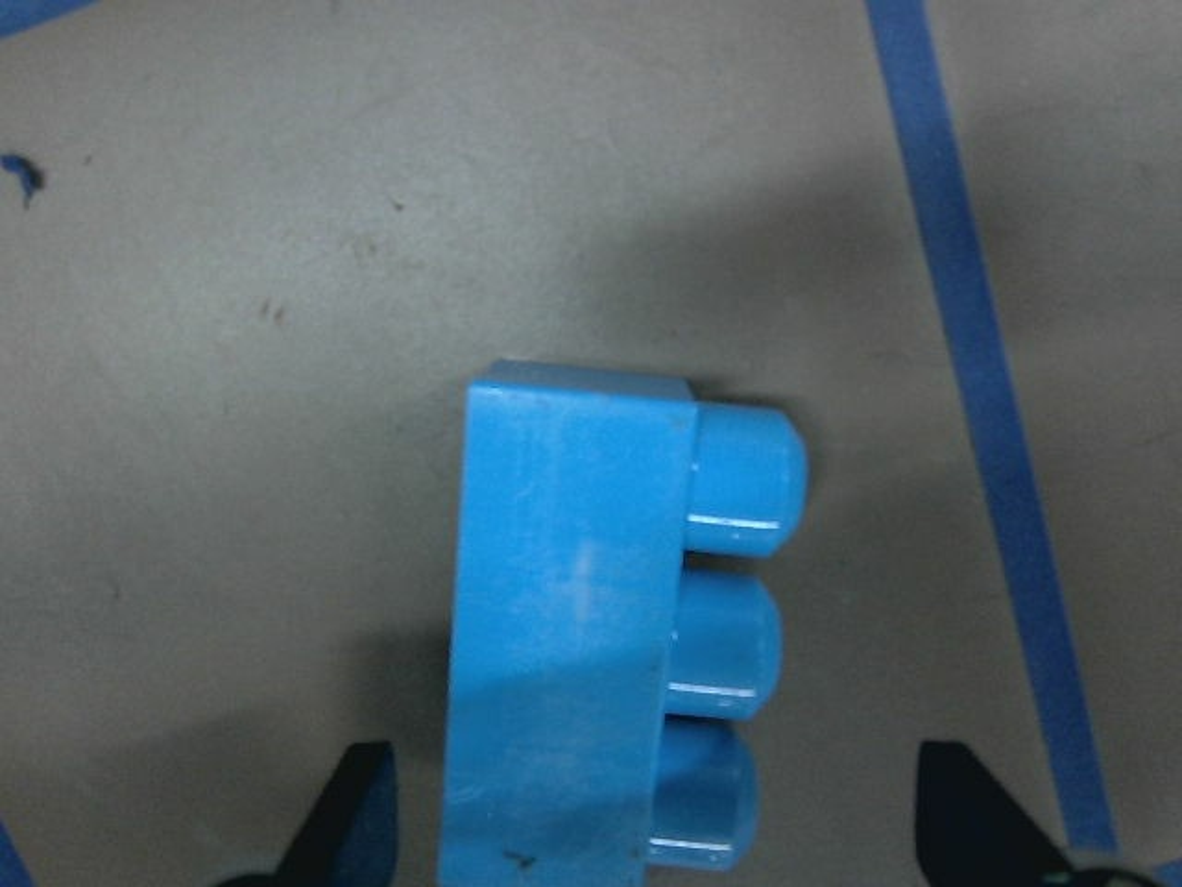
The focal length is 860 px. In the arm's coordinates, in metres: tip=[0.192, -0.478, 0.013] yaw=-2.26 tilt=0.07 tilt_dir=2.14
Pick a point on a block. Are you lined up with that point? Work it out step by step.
Block: pixel (573, 649)
Where the gripper would land: (662, 754)
Gap right in the picture ~ -0.015 m
Gap up in the picture ~ 0.025 m
Picture right, in the arm's axes = (cos(yaw), sin(yaw)) = (cos(-2.26), sin(-2.26)) = (-0.636, -0.772)
Picture up, in the arm's axes = (-sin(yaw), cos(yaw)) = (0.772, -0.636)
Move = gap right * picture right + gap up * picture up = -0.015 * (-0.636, -0.772) + 0.025 * (0.772, -0.636) = (0.029, -0.004) m
Goal = tip + move = (0.192, -0.478) + (0.029, -0.004) = (0.221, -0.482) m
Length of the move = sqrt(0.029**2 + (-0.004)**2) = 0.029 m
Lined up (within 0.02 m)? 0.029 >= 0.02, so no
